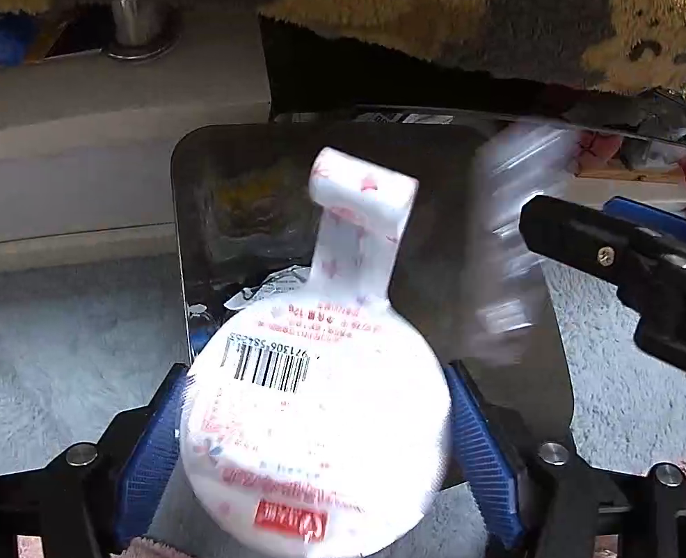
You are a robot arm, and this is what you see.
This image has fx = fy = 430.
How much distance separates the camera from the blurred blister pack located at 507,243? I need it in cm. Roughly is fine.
23

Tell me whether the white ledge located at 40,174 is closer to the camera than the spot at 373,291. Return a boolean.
false

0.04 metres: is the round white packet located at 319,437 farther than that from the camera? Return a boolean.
true

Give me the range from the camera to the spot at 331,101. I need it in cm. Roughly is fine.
25

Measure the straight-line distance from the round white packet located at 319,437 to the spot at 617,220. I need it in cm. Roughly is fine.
10

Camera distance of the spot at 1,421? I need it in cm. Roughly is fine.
30

